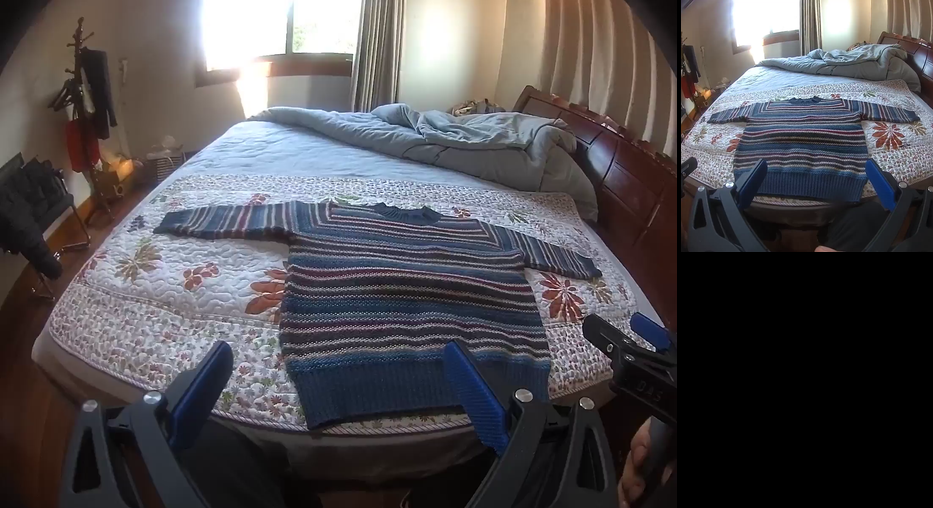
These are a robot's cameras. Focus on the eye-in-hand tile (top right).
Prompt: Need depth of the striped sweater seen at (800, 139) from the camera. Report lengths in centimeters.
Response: 43.8 cm

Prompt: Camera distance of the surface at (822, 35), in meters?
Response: 1.547 m

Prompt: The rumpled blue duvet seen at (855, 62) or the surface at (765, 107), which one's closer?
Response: The surface at (765, 107)

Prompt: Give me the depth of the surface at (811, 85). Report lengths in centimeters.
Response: 89.1 cm

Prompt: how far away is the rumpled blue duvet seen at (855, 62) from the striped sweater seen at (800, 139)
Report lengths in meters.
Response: 0.835 m

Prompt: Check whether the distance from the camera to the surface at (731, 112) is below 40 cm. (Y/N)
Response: N

